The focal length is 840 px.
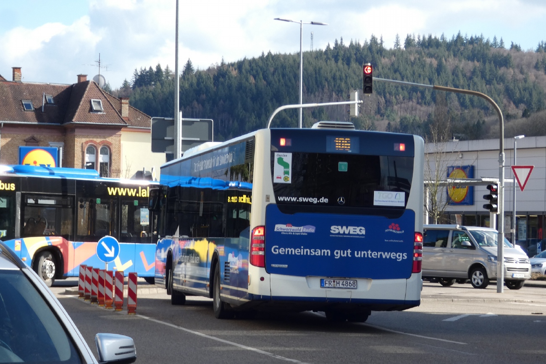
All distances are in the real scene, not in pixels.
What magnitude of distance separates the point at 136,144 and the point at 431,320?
65821 millimetres

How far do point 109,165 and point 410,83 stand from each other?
52.4m

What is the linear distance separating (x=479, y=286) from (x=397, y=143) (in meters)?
16.3

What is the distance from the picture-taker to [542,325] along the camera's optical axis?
1506 centimetres

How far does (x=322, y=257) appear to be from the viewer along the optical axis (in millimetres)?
12633

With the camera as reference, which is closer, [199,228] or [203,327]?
[203,327]

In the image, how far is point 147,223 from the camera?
26.5 meters

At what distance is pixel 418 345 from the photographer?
11438 millimetres

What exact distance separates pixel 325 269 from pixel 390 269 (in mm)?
978

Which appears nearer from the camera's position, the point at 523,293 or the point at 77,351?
the point at 77,351

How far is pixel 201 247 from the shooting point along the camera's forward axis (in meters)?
16.0

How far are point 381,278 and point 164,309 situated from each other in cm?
624

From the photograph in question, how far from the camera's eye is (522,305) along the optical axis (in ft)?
66.4

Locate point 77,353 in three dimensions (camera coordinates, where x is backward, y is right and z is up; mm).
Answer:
(-3688, -852, -749)

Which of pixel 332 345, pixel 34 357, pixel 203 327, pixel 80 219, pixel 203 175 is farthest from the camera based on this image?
pixel 80 219

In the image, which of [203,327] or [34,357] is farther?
[203,327]

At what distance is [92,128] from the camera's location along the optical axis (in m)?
74.5

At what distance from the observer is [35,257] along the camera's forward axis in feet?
80.2

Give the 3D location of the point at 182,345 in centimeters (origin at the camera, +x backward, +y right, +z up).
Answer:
(-1108, -118, -214)

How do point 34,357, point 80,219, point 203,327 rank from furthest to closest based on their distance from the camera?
point 80,219 > point 203,327 > point 34,357

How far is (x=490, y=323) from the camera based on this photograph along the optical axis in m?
15.3

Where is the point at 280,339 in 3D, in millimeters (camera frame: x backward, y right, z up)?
(-11891, 109, -2214)

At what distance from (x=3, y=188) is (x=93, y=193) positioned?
2.82m
